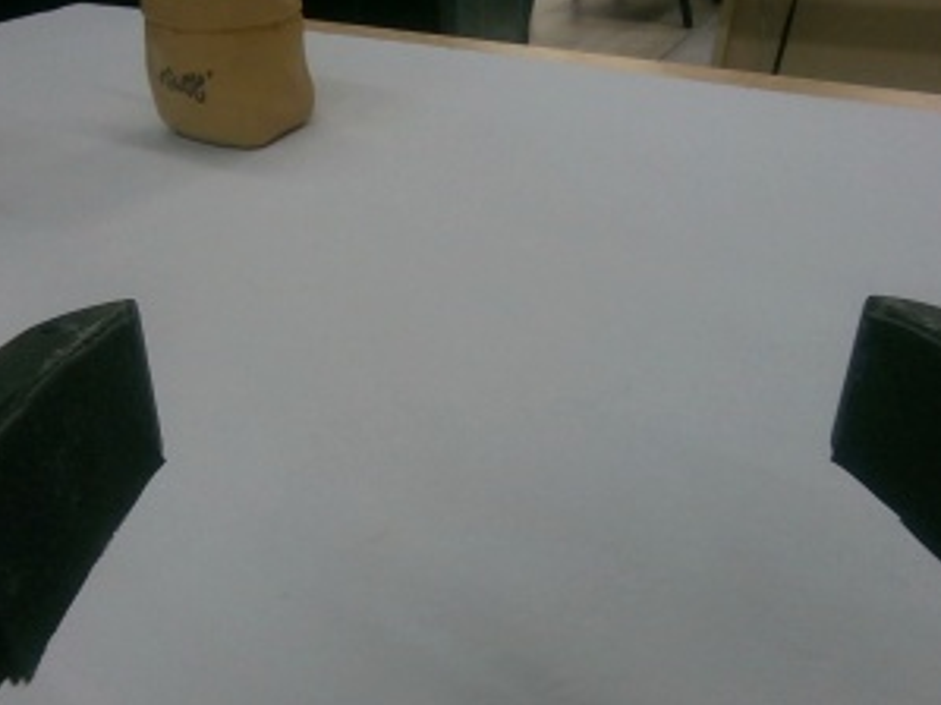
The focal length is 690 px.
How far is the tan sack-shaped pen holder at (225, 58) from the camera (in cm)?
34.7
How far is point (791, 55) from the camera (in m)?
1.388
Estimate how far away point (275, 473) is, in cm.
18.1
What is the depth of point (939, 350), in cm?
7.3
